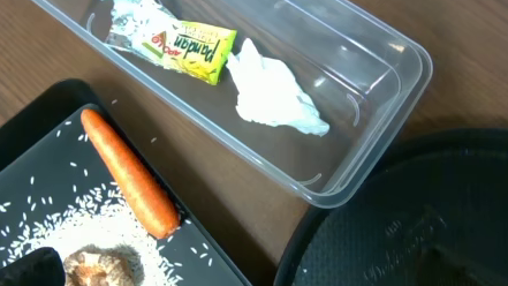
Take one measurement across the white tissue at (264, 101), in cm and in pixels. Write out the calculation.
Physical size: about 5.6 cm
Edges: (243, 118), (294, 79)
Size in pixels = sqrt((294 - 243)^2 + (118 - 79)^2) = 64 px
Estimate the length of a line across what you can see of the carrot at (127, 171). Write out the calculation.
Physical size: about 2.5 cm
Edges: (116, 180), (140, 162)
Size in pixels = sqrt((140 - 116)^2 + (180 - 162)^2) = 30 px
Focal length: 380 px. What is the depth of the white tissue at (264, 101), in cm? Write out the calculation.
Distance from the camera = focal length * physical size / size in pixels = 380 * 5.6 / 64 = 33.2 cm
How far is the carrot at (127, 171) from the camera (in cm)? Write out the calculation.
Distance from the camera = focal length * physical size / size in pixels = 380 * 2.5 / 30 = 31.7 cm
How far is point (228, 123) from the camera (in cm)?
34.2
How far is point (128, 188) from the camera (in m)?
0.312
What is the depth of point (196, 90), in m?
0.352
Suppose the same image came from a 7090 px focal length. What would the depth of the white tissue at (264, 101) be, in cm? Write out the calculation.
Distance from the camera = focal length * physical size / size in pixels = 7090 * 5.6 / 64 = 620.4 cm
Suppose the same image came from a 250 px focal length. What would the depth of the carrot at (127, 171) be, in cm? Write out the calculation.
Distance from the camera = focal length * physical size / size in pixels = 250 * 2.5 / 30 = 20.8 cm
